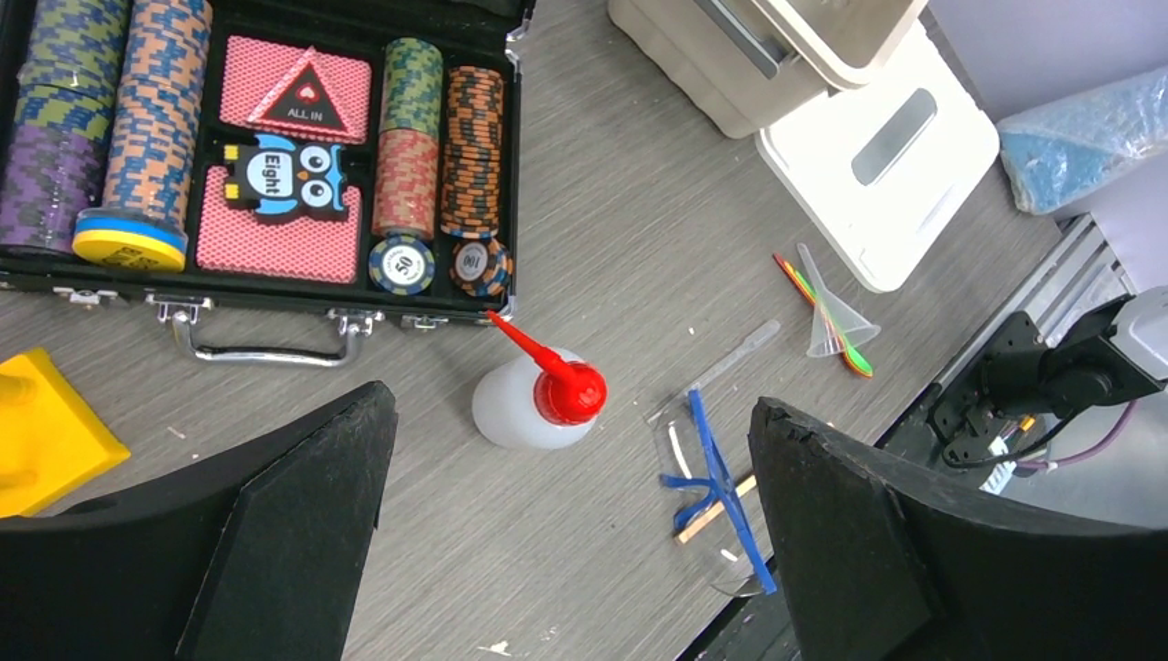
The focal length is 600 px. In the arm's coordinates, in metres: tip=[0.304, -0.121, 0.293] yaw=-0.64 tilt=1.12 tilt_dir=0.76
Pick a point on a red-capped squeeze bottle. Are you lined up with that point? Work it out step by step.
Red-capped squeeze bottle: at (530, 406)
Spot straight below the gripper: (436, 442)
Gap right in the image ≈ 0.037 m
Gap up in the image ≈ 0.016 m
Image right, in the arm's axes = (cos(yaw), sin(yaw)) = (cos(-0.64), sin(-0.64)) = (0.802, -0.597)
Image up, in the arm's axes = (-sin(yaw), cos(yaw)) = (0.597, 0.802)
Move = gap right * image right + gap up * image up = 0.037 * (0.802, -0.597) + 0.016 * (0.597, 0.802) = (0.039, -0.009) m
Goal = tip + move = (0.304, -0.121) + (0.039, -0.009) = (0.343, -0.130) m
Length of the move = sqrt(0.039^2 + (-0.009)^2) = 0.040 m
Lined up (within 0.02 m)? 0.040 >= 0.02, so no
